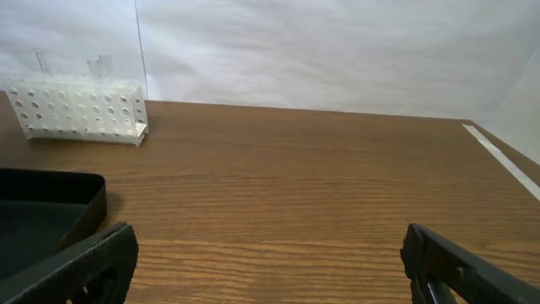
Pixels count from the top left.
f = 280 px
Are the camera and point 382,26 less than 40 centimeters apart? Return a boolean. False
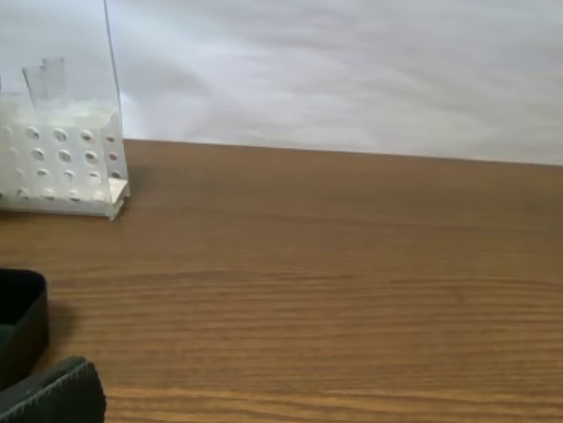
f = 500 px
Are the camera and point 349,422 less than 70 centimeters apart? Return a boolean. True
